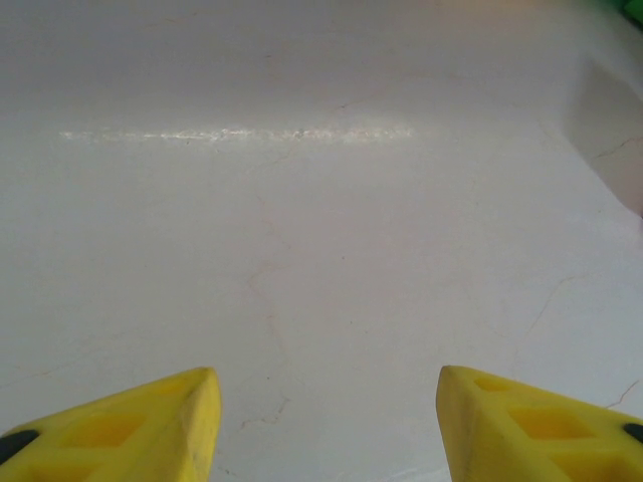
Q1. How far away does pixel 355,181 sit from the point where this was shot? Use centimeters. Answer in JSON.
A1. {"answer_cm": 19.9}

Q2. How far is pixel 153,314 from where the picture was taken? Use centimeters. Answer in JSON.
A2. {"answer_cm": 16.2}

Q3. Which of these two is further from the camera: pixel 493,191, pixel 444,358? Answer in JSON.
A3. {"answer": "pixel 493,191"}

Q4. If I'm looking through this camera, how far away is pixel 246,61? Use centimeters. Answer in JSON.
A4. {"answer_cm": 20.2}

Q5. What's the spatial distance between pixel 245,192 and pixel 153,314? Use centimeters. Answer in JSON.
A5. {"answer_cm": 6.7}

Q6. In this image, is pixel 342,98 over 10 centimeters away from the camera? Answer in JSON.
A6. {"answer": true}

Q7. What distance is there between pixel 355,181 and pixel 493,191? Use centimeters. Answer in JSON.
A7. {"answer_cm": 8.1}

